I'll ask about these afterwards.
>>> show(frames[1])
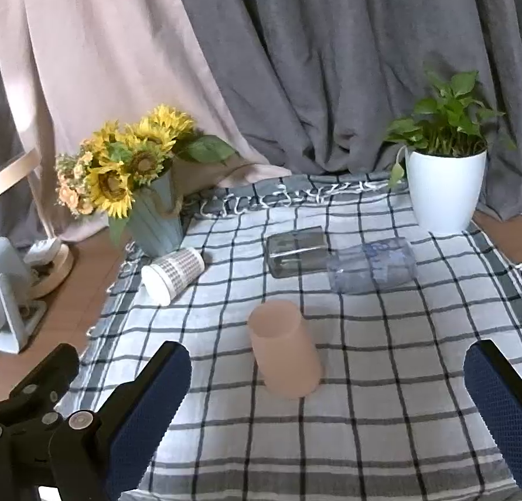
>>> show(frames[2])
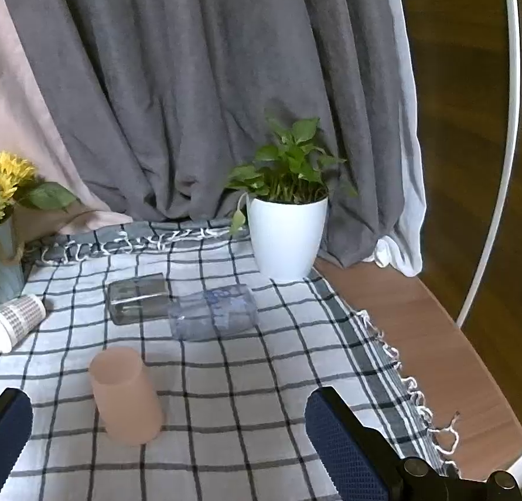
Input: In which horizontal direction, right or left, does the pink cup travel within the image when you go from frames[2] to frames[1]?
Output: right
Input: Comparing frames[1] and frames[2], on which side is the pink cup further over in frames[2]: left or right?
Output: left
